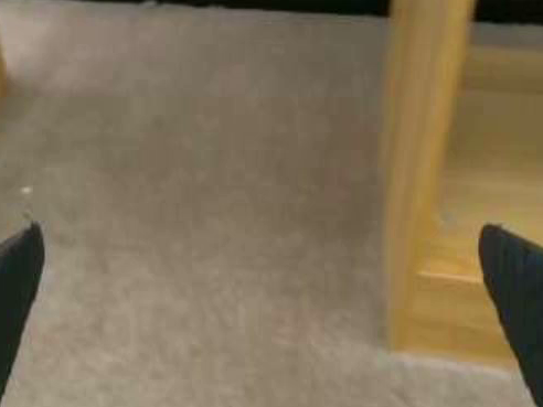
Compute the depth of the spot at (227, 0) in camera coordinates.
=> approx. 110.0 centimeters
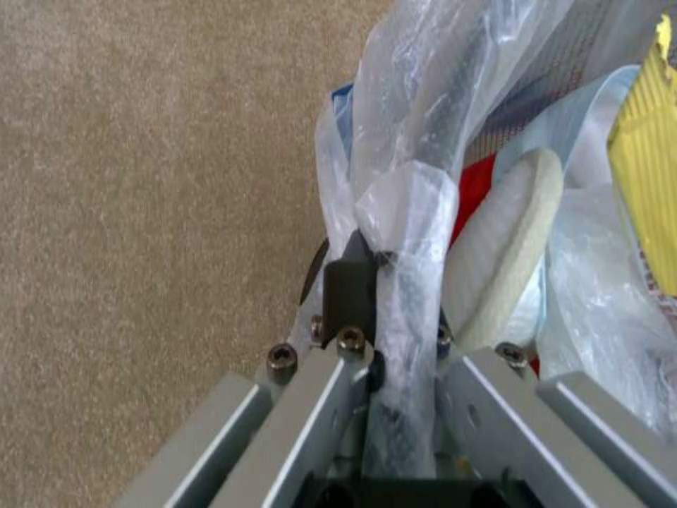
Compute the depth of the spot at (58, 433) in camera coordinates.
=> approx. 31.8 centimeters
